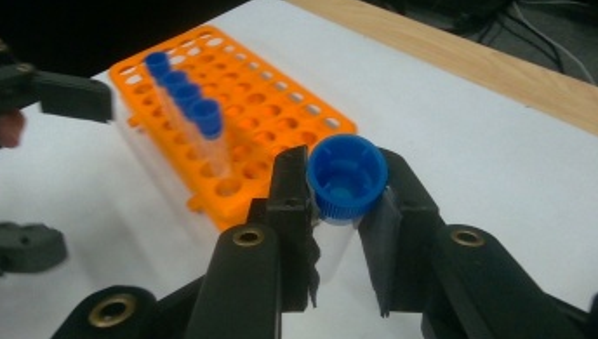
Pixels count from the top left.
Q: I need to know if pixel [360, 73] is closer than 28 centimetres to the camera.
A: no
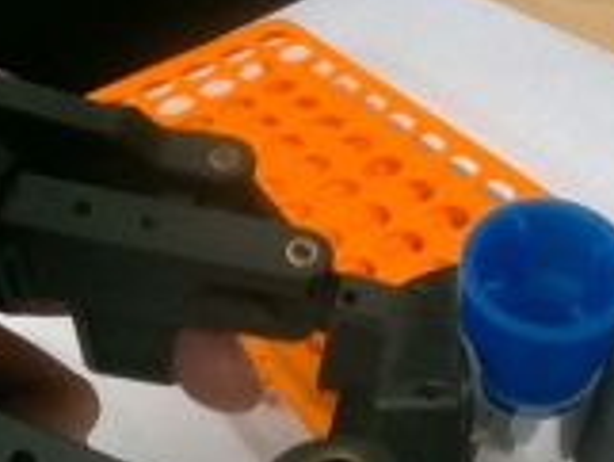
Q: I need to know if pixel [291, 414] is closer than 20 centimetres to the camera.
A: no
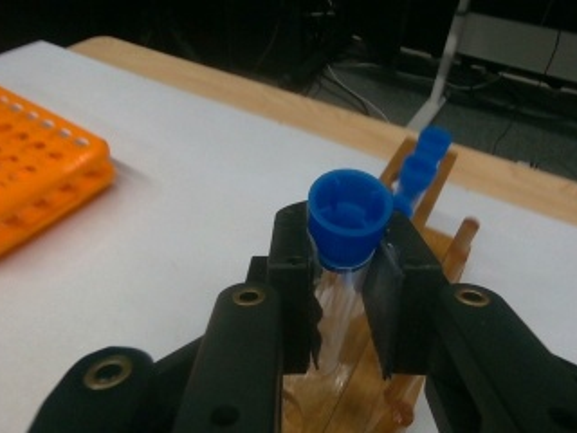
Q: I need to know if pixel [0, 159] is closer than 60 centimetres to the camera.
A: yes
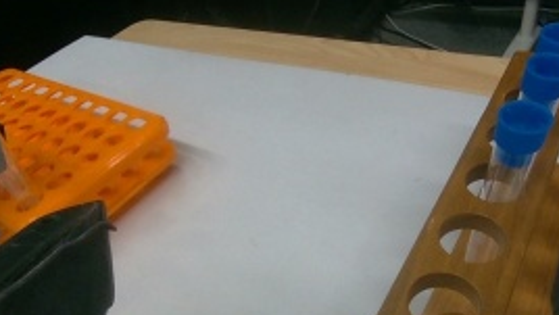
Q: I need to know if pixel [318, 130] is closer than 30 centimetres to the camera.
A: no
